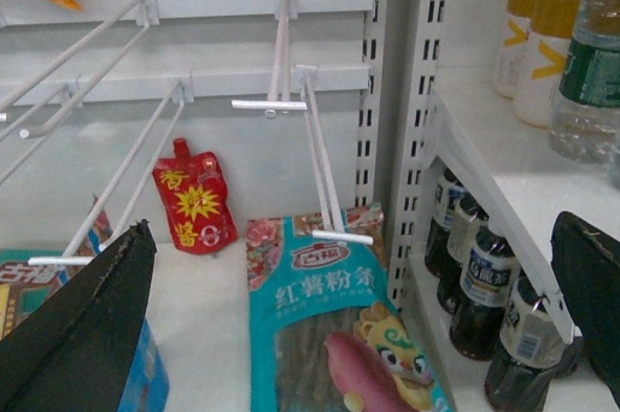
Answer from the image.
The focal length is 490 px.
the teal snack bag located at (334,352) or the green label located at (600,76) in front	green label
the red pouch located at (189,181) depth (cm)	65.7
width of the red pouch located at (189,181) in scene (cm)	8.9
